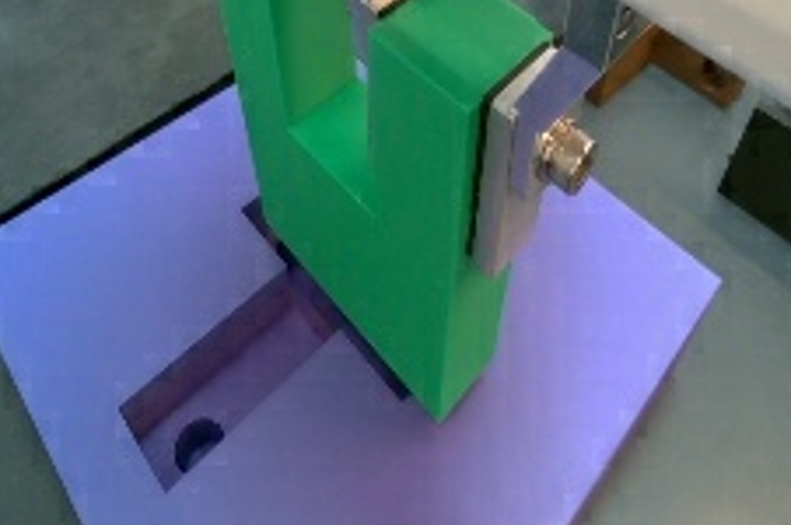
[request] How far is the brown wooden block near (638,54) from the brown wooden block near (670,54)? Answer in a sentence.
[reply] The vector from the brown wooden block near (638,54) to the brown wooden block near (670,54) has a length of 3.2 cm.
